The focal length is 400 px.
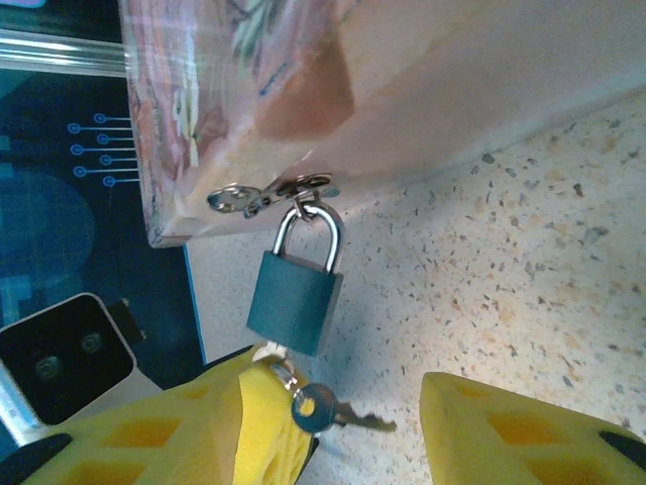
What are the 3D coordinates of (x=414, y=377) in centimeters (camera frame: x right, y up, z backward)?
(3.8, -5.5, -16.7)

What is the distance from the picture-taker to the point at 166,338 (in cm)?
63.1

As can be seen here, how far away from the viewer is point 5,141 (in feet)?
1.93

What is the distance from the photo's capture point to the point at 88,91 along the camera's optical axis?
660mm

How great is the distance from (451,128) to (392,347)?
0.12m

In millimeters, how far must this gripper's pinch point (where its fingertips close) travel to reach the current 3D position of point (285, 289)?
32

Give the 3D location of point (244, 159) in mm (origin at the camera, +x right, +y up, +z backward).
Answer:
(-16, 17, -77)

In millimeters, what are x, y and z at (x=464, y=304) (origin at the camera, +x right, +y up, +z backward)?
(49, -20, -138)

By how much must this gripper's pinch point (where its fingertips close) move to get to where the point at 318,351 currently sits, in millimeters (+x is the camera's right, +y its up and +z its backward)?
(-3, 5, -19)

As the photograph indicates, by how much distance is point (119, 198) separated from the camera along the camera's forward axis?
0.65 meters

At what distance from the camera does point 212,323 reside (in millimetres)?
500

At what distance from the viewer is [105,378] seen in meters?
0.16

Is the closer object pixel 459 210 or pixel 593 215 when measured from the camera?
pixel 593 215

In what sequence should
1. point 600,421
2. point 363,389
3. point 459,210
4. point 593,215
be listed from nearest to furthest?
1. point 600,421
2. point 593,215
3. point 459,210
4. point 363,389

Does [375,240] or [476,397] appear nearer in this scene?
[476,397]

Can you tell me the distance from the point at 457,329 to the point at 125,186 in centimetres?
65.2

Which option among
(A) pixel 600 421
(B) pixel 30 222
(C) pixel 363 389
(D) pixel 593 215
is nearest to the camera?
(A) pixel 600 421

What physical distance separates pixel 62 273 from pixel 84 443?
63.4cm

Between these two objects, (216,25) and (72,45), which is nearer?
(216,25)

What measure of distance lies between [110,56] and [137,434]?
768 millimetres

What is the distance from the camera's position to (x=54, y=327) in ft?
0.51

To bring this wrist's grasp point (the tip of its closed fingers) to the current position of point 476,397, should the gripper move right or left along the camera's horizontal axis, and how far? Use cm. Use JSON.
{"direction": "right", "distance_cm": 2.8}

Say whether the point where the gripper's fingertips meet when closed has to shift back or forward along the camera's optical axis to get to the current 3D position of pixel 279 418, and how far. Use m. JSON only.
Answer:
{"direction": "forward", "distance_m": 0.018}

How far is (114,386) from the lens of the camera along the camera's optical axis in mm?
165

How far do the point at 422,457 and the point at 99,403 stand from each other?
0.446ft

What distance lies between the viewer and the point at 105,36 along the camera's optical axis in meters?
0.65

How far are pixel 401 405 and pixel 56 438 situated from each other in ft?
0.47
